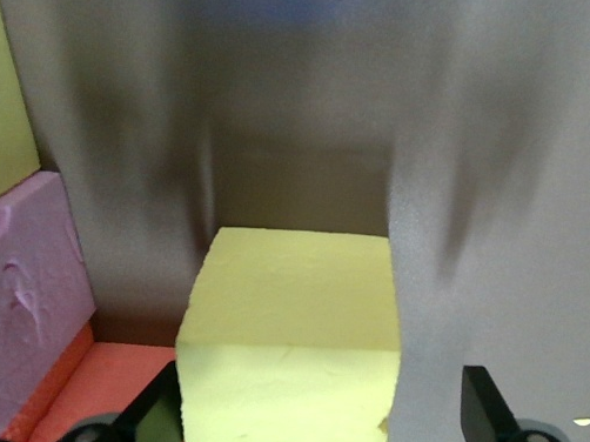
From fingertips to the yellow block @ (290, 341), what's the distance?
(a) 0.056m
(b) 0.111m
a
